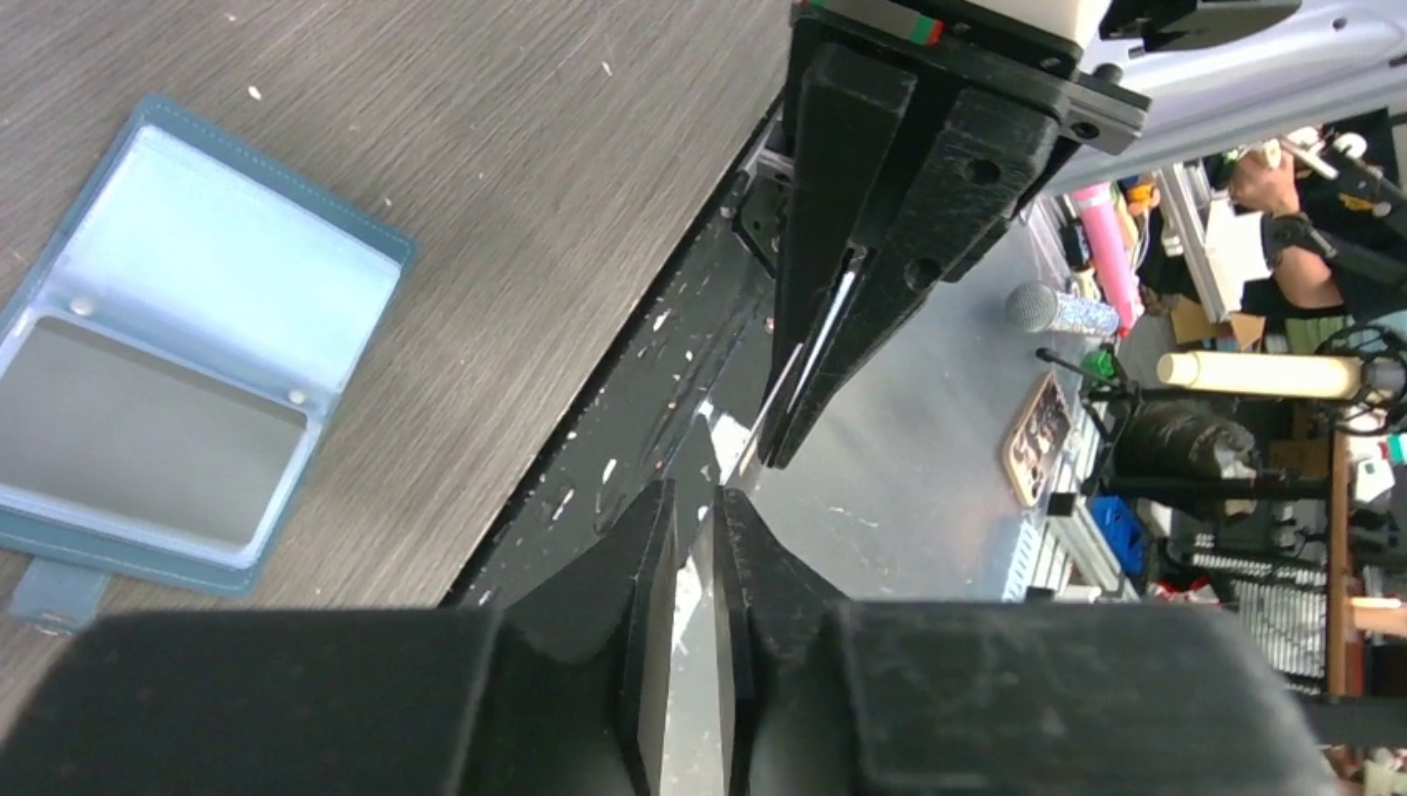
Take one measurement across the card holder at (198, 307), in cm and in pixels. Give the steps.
True span ≈ 17.9 cm
Edge pixels: (42, 626), (269, 159)
Span in pixels = sqrt((269 - 42)^2 + (626 - 159)^2) = 519 px
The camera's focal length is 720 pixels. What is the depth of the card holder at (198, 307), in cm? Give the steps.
Distance from the camera = focal length * true span / span in pixels = 720 * 17.9 / 519 = 24.8 cm
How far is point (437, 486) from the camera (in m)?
0.325
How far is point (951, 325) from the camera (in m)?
0.649
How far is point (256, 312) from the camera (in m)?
0.268
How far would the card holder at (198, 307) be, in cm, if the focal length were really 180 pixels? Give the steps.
Distance from the camera = focal length * true span / span in pixels = 180 * 17.9 / 519 = 6.2 cm
